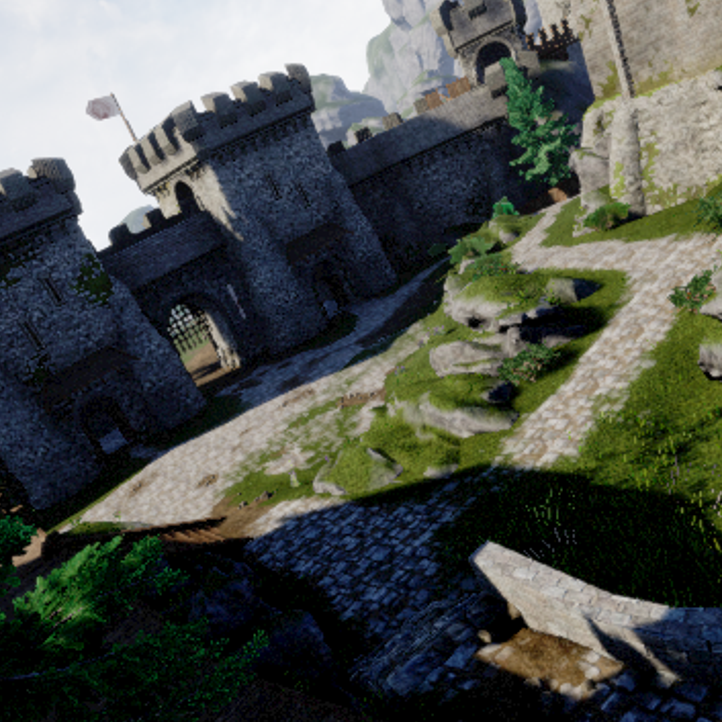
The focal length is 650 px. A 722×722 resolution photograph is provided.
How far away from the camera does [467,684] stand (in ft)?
27.2

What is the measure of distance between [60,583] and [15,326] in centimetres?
3498

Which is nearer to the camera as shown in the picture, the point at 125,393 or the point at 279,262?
the point at 125,393

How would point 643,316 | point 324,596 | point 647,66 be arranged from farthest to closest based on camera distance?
1. point 647,66
2. point 643,316
3. point 324,596

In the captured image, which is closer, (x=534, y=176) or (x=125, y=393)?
(x=125, y=393)

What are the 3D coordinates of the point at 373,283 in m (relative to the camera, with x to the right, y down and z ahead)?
(0.85, -5.96, 52.27)

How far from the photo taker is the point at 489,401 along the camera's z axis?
18897 mm

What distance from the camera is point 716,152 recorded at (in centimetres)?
2667

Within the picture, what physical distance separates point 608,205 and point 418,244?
93.1ft

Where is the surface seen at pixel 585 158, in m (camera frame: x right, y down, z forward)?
(10.43, -9.33, 31.89)

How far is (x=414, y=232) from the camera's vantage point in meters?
56.6

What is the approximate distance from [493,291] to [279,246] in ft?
87.2

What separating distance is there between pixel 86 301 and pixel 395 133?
2856 centimetres

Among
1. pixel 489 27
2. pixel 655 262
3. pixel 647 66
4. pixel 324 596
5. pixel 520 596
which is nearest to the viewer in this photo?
pixel 520 596

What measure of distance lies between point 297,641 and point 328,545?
17.9 ft

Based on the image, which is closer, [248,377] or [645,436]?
[645,436]

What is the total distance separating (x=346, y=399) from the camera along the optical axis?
31.8m

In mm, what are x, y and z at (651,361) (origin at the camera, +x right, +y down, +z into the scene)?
(7668, 59, 17733)

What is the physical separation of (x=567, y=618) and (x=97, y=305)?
37200 mm

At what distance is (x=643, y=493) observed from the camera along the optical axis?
13516 millimetres

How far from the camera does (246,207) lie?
46437 millimetres

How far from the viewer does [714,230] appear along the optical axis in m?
23.1

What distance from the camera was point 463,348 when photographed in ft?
72.2
